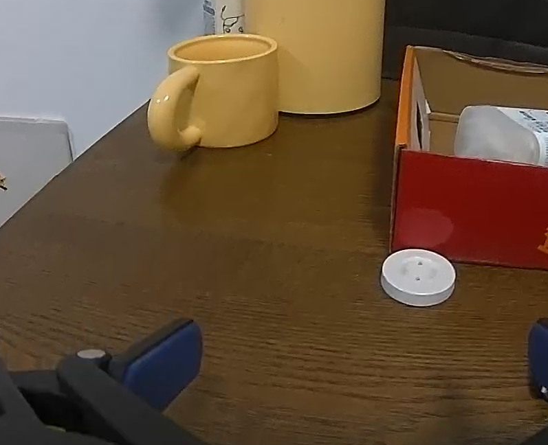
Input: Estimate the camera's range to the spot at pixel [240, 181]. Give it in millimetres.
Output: approx. 381 mm
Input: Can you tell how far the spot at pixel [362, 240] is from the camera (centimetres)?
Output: approx. 31.3 cm
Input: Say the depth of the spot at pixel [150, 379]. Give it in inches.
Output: approx. 4.5 in
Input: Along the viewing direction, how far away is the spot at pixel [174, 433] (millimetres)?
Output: approx. 73 mm
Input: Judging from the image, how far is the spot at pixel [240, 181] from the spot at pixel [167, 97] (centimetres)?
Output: approx. 8.4 cm
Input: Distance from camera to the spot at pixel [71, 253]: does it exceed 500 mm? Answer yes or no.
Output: no
